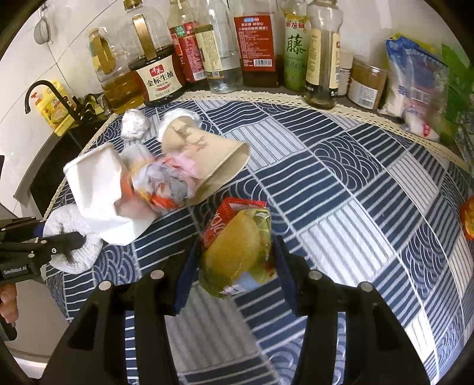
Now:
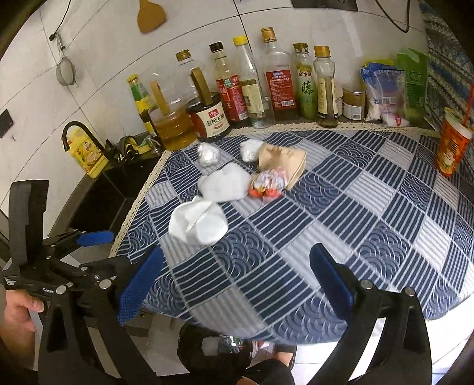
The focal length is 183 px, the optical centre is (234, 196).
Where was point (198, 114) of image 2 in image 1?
[137, 72]
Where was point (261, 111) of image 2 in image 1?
[218, 69]
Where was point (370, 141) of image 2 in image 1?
[379, 145]
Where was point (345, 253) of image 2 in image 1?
[245, 349]
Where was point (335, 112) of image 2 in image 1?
[332, 85]
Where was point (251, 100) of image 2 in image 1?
[205, 54]
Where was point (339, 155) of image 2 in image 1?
[317, 157]
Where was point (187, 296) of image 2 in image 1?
[69, 305]
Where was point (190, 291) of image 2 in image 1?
[71, 301]
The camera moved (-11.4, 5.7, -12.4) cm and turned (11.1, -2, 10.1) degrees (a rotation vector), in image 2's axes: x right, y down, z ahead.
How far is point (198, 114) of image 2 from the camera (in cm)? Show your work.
Same point in image 1: (137, 72)
Lens distortion: too large to triangulate
Depth: about 41.3 cm
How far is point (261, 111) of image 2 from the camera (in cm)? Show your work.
Same point in image 1: (218, 69)
Lens distortion: too large to triangulate
Depth: about 40.7 cm
